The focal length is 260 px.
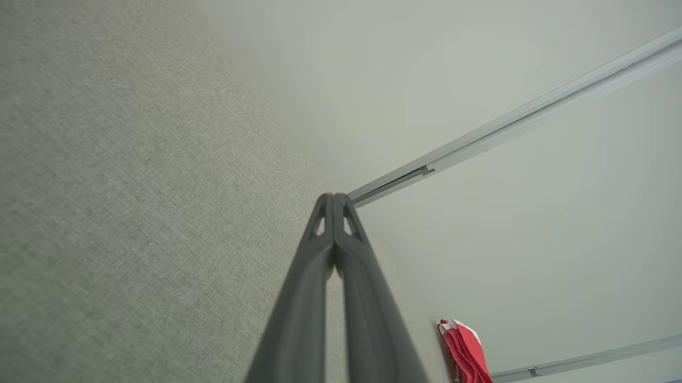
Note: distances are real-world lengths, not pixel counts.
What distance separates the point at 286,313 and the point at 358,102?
2.214 feet

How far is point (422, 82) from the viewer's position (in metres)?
0.642

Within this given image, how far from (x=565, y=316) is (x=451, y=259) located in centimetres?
45.1

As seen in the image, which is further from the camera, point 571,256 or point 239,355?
point 571,256

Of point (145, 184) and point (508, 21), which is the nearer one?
point (145, 184)

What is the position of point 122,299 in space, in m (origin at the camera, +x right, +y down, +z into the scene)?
(-0.118, 0.064, 0.137)

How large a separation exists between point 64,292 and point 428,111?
700mm

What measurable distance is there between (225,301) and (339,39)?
622 millimetres

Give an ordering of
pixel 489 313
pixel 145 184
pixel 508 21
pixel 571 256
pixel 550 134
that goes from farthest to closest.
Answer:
pixel 489 313, pixel 571 256, pixel 550 134, pixel 508 21, pixel 145 184

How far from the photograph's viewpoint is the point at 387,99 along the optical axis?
26.44 inches

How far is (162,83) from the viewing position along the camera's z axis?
0.743 ft

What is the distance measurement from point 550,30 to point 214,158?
733mm

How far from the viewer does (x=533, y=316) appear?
933 millimetres

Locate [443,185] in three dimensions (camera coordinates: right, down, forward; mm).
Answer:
(302, 10, 761)

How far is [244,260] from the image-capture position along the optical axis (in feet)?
0.686

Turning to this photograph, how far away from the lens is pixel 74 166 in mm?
144

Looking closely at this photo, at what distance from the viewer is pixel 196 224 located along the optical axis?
0.190 meters

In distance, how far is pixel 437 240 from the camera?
850 mm

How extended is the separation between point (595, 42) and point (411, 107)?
421mm

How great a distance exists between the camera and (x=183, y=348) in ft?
0.490

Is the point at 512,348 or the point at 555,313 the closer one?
the point at 555,313

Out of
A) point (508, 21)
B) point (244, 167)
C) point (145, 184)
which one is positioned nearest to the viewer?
point (145, 184)

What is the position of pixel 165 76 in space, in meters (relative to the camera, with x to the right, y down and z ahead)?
(-0.159, -0.096, 0.234)
